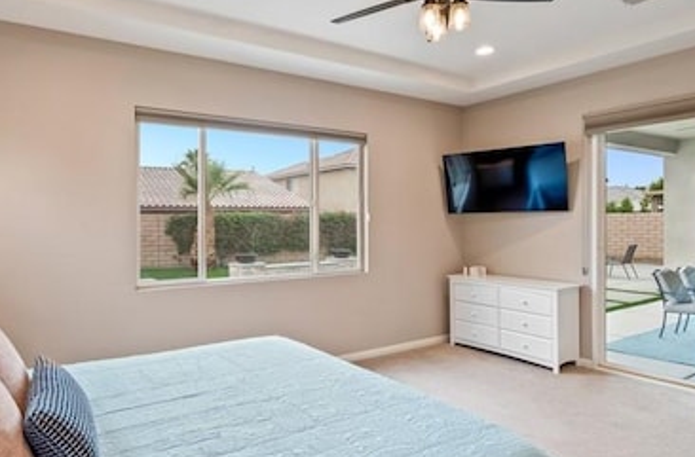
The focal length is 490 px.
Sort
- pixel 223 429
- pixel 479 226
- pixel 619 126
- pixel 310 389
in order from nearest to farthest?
pixel 223 429
pixel 310 389
pixel 619 126
pixel 479 226

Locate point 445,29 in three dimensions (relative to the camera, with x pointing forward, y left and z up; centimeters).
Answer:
(251, -48, 102)

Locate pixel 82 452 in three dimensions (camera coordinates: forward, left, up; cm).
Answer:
(128, 73, -62)

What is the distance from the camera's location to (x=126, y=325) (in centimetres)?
334

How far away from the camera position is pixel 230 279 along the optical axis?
3.90m

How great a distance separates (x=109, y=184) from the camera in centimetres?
326

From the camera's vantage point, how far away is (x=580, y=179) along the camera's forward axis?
4.70 meters

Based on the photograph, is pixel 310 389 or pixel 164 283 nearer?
pixel 310 389

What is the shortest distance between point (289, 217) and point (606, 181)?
285cm

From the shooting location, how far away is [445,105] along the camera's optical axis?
5.46m

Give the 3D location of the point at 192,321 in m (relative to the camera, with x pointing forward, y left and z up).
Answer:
(3.67, 1.22, -0.72)

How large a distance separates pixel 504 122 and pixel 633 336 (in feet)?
7.64

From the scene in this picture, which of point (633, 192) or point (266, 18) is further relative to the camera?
point (633, 192)

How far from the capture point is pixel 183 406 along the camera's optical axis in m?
1.87

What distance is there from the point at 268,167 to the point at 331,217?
82cm

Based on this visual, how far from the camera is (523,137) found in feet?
16.7

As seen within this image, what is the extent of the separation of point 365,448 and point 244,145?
299 centimetres

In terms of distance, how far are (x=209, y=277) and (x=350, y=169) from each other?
1771mm

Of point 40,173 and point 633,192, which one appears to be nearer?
point 40,173

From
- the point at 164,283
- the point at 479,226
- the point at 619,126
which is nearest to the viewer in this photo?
the point at 164,283

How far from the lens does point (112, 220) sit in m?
3.28

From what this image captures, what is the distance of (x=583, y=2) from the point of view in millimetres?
3344

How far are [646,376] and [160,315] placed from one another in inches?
156
